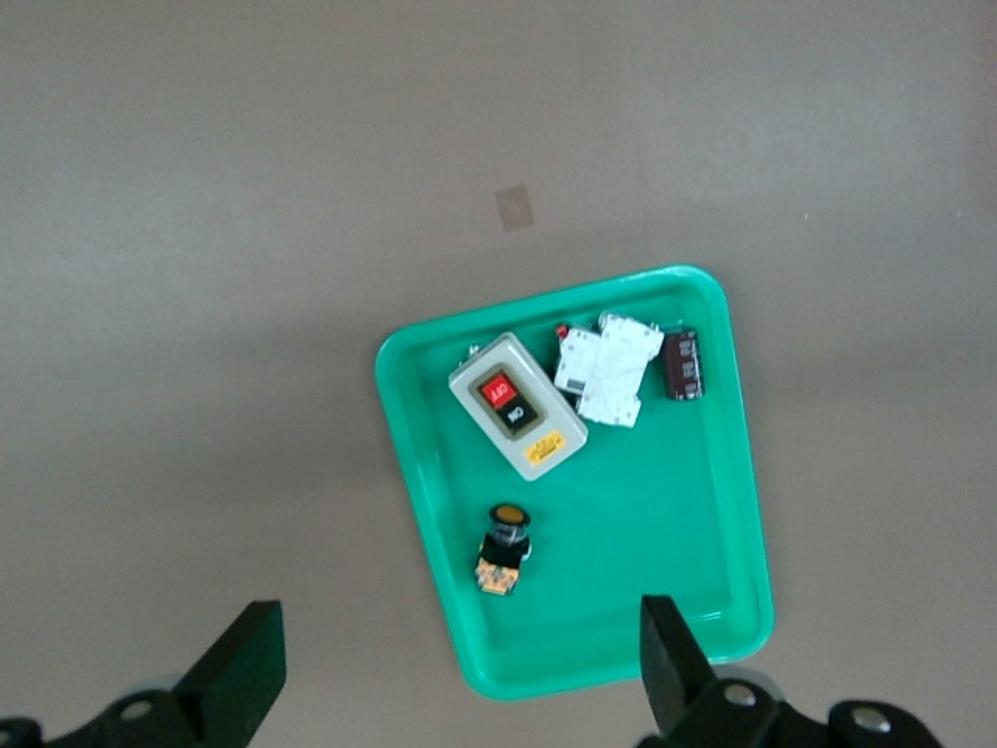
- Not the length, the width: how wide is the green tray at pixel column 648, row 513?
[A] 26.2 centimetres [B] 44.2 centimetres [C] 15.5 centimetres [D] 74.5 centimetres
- [A]
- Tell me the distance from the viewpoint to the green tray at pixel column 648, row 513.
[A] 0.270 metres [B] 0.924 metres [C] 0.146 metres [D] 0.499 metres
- [D]
